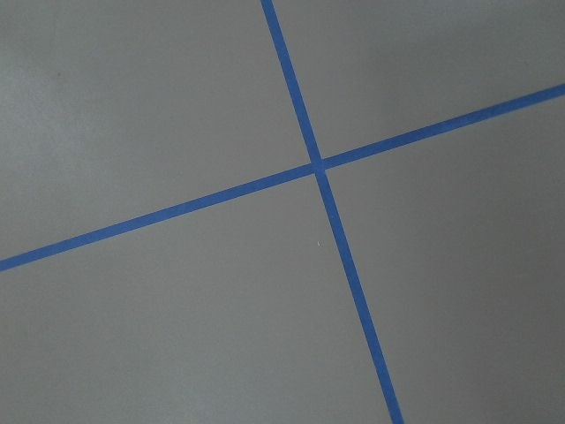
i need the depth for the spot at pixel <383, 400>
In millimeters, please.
360 mm.

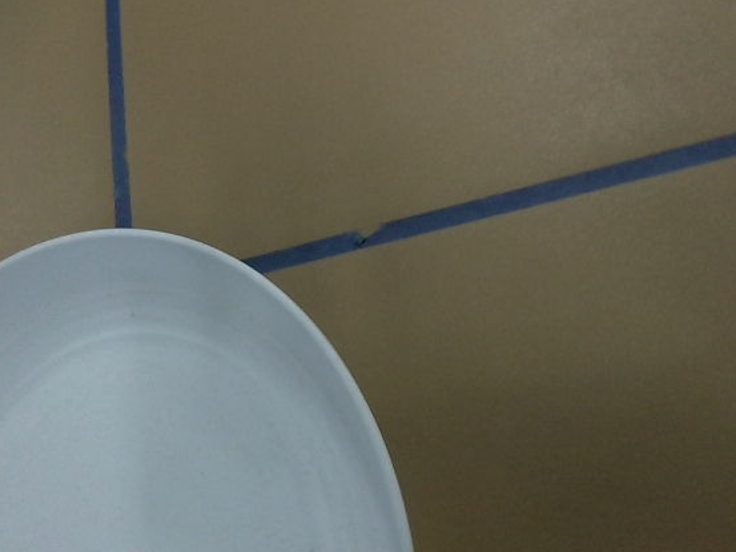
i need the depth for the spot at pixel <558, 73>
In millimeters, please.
285 mm.

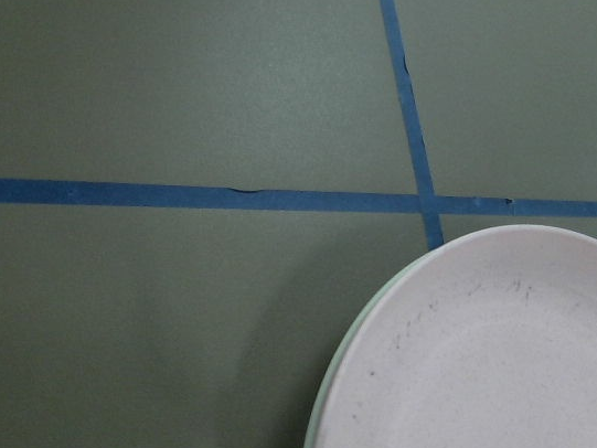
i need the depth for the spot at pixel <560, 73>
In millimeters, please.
321 mm.

